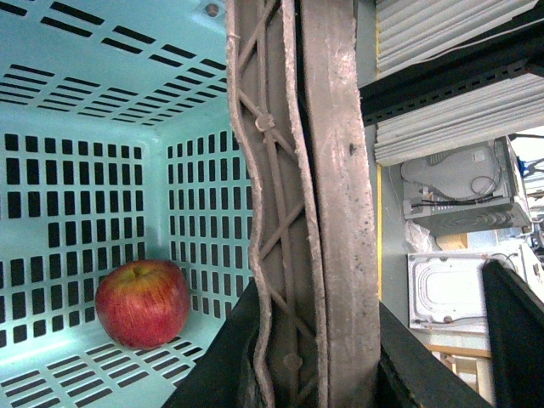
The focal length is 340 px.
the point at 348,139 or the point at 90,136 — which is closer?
the point at 348,139

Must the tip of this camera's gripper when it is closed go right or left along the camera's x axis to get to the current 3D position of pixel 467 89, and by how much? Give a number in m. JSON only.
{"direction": "right", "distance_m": 0.376}

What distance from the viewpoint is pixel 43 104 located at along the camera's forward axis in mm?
270

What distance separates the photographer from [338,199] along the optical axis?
7.1 cm

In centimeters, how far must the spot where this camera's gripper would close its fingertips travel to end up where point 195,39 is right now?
16.7

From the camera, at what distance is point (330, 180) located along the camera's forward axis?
0.234ft

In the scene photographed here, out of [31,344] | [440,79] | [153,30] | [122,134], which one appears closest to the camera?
[153,30]

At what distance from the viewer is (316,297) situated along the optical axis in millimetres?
67

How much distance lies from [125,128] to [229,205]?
0.131 meters

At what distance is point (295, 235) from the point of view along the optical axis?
0.076 metres

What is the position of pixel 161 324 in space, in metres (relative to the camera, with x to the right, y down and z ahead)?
(-0.095, 0.101, 0.292)

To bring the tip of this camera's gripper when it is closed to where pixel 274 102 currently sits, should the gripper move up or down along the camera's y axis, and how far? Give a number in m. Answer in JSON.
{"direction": "up", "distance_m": 0.046}

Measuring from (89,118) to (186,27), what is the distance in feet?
0.546

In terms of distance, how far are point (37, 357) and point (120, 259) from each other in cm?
10.0

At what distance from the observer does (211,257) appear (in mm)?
327

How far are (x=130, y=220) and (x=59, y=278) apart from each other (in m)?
0.079

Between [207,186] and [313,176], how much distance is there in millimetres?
262

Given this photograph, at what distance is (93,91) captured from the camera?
10.01 inches

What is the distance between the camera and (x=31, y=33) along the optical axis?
17.8cm

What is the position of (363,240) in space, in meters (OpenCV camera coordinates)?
(0.019, 0.007, 0.070)

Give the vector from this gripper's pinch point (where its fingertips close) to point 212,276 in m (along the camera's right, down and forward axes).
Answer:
(-0.066, 0.045, 0.223)

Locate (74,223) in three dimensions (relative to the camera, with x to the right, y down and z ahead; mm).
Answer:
(-176, 14, 300)

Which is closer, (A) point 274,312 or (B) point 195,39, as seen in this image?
(A) point 274,312

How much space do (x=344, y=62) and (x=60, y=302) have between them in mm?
321

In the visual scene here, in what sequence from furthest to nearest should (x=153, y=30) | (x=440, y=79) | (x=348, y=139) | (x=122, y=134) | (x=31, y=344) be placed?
(x=440, y=79) → (x=122, y=134) → (x=31, y=344) → (x=153, y=30) → (x=348, y=139)

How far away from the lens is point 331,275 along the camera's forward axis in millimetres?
68

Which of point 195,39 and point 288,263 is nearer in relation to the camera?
point 288,263
